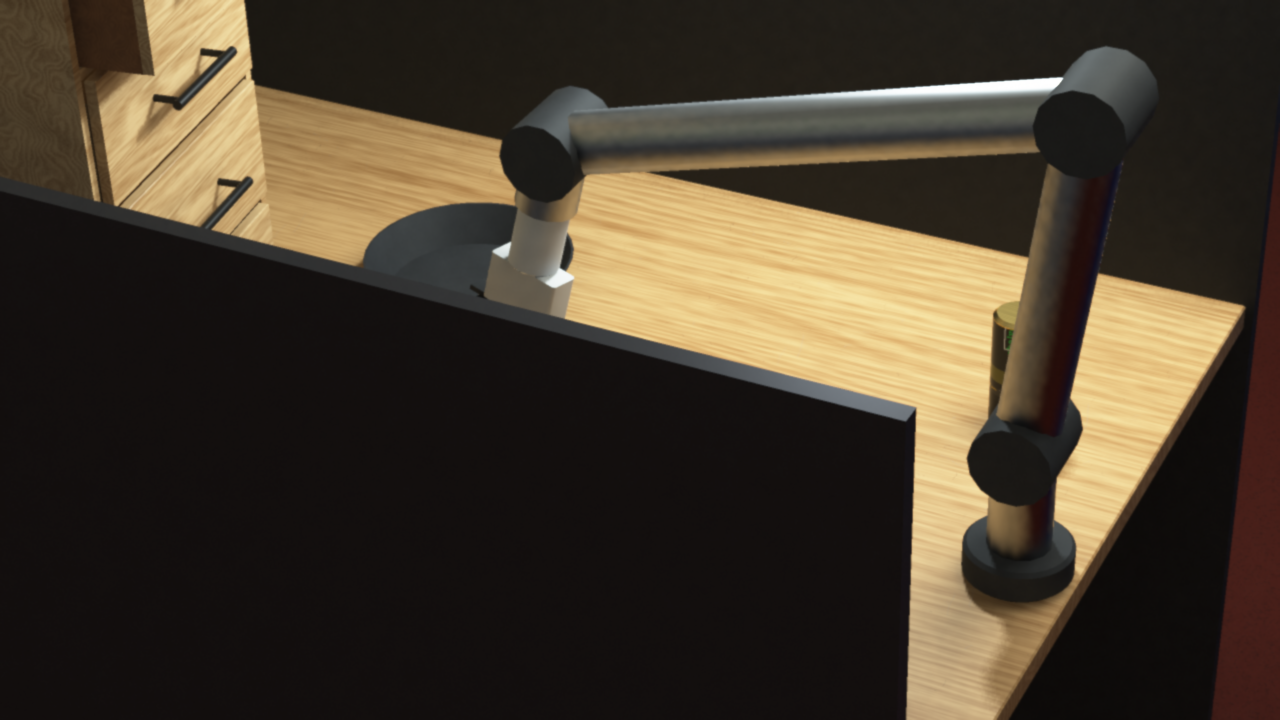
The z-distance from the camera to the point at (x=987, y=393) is 281cm.
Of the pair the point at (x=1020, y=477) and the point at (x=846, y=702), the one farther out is the point at (x=1020, y=477).
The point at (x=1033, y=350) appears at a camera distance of 237cm.
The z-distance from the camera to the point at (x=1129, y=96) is 222cm.
